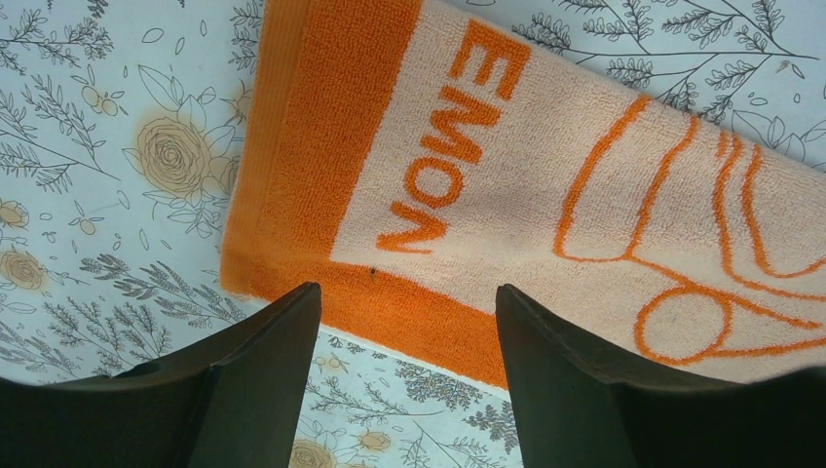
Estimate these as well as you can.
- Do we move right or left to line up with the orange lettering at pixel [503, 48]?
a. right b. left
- a. right
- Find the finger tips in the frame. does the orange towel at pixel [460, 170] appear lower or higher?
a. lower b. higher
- b. higher
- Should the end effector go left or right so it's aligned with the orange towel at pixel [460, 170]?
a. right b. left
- a. right
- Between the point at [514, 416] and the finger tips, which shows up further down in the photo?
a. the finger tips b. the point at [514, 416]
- b. the point at [514, 416]
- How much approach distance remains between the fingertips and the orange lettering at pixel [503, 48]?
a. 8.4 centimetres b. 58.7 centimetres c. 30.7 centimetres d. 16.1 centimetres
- a. 8.4 centimetres
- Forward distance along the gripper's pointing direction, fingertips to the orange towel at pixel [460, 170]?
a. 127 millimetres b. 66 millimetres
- b. 66 millimetres
